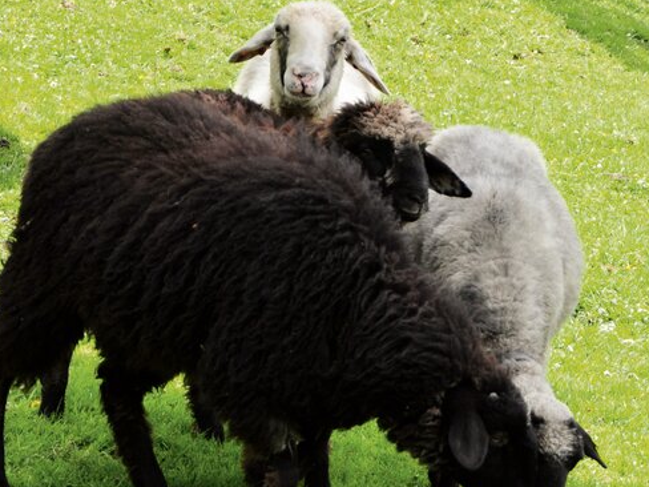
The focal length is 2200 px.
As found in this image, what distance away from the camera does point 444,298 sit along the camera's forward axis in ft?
35.2

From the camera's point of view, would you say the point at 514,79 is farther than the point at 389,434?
Yes

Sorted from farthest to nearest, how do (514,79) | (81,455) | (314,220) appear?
(514,79) > (81,455) > (314,220)

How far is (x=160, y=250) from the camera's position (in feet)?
34.5

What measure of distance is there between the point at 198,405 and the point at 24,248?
168cm

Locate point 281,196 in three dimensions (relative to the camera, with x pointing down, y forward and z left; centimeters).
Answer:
(-22, 1046, 21)

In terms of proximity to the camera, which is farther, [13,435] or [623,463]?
[623,463]

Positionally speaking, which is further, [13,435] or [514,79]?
[514,79]

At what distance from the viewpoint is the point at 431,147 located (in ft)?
51.5

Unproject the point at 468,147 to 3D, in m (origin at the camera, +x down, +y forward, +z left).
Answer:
(-0.68, 15.62, -1.02)

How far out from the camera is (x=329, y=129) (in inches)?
531

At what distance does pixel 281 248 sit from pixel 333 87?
7.23 m

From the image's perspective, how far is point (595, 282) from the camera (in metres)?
22.1

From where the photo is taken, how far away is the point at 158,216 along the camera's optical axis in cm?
1065

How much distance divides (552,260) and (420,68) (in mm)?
17239

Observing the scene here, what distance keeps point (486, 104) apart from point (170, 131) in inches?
736

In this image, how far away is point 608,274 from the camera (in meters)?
22.6

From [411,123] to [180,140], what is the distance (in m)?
2.57

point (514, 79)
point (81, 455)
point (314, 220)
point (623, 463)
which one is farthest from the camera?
point (514, 79)

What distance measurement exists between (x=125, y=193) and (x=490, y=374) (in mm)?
2006

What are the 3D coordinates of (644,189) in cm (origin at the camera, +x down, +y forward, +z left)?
(-67, 2721, -396)

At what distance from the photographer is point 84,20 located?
91.7 feet

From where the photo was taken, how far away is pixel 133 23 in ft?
93.8
